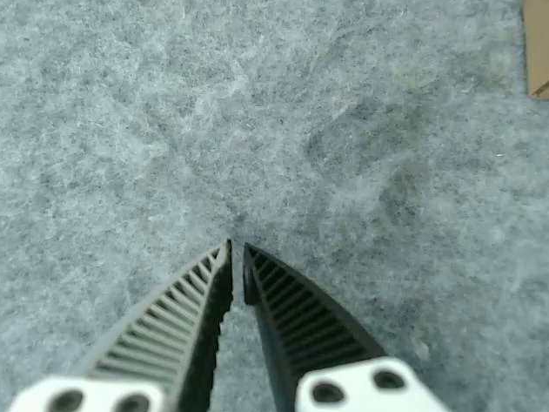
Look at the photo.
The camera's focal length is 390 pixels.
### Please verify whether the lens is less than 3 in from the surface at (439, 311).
no

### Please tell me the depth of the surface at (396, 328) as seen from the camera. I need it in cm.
13.5 cm

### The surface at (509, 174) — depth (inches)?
5.8 in

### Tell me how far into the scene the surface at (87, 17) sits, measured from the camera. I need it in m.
0.163 m

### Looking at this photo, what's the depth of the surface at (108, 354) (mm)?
84 mm

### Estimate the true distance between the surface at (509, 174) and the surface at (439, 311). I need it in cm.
5.8 cm

